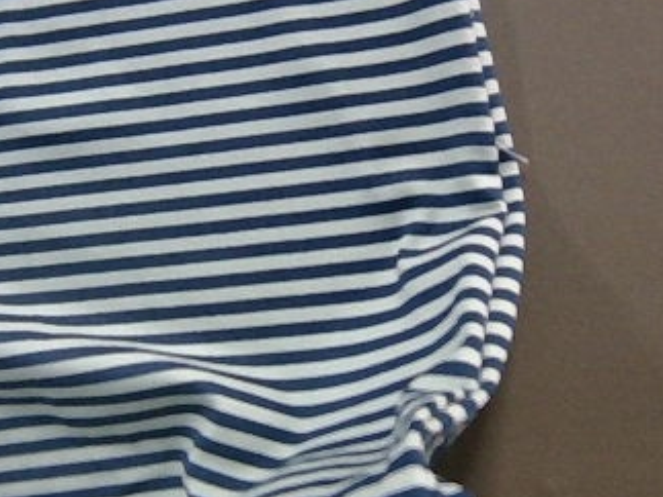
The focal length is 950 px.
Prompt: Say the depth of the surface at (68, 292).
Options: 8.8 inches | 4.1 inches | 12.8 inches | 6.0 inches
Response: 8.8 inches

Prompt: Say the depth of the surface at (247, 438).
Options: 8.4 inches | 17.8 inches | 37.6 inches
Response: 8.4 inches

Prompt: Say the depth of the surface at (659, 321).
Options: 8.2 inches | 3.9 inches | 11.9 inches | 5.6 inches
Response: 8.2 inches

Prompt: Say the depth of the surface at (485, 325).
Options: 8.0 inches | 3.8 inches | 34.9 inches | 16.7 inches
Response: 8.0 inches

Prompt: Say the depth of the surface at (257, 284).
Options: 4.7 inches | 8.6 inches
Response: 8.6 inches

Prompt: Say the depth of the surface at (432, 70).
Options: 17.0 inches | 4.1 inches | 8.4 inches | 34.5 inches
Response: 8.4 inches

